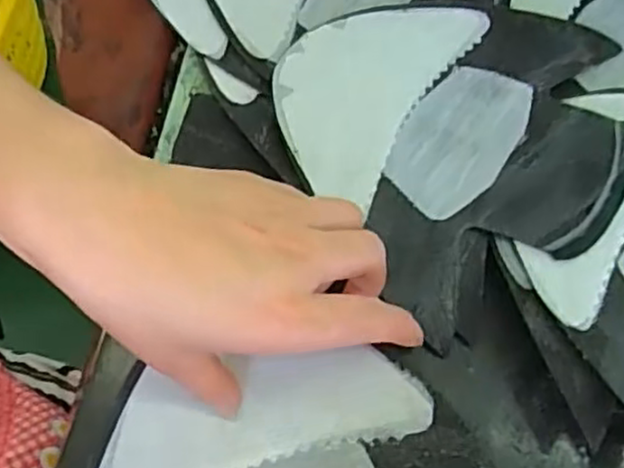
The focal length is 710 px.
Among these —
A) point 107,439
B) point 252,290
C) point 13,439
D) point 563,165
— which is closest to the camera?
point 252,290

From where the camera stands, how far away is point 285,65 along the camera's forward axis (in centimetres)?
37.1

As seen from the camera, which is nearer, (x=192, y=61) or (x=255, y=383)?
(x=255, y=383)

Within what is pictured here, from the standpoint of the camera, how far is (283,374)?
1.075ft

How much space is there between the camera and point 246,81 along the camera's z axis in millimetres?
380

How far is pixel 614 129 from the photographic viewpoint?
0.353m

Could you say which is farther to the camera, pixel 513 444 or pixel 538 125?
pixel 538 125

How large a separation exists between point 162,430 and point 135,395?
20 mm

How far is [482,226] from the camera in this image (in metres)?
0.338

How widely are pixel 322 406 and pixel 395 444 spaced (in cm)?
3.6

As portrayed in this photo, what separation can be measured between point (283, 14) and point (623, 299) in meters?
0.231

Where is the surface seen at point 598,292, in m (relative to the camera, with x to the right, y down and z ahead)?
(0.127, 0.025, 0.317)

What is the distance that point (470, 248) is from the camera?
34.0 centimetres

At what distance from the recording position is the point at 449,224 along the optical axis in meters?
0.340

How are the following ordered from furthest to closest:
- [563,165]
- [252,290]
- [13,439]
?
[13,439] → [563,165] → [252,290]

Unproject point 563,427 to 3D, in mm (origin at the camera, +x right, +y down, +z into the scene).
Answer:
(115, 88, 330)

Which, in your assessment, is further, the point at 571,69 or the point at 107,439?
the point at 571,69

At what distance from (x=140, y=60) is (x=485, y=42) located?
0.202m

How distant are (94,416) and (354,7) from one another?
25.2 cm

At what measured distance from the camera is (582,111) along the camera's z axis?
1.191 ft

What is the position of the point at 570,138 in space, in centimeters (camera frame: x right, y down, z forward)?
(13.1, -4.9, 35.6)

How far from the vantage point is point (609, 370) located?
0.981 ft

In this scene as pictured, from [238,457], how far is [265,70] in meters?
0.196
